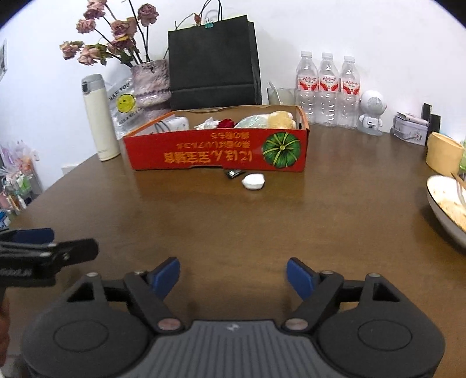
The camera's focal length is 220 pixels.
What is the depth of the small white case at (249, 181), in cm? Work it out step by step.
Physical span ≈ 3.2 cm
Edge pixels: (241, 181), (265, 181)
Apparent span = 265 - 241 = 24 px
Distance from the camera = focal length * physical span / apparent span = 220 * 3.2 / 24 = 29.3 cm
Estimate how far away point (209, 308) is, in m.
0.157
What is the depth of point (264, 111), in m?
0.480
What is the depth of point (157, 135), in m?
0.334
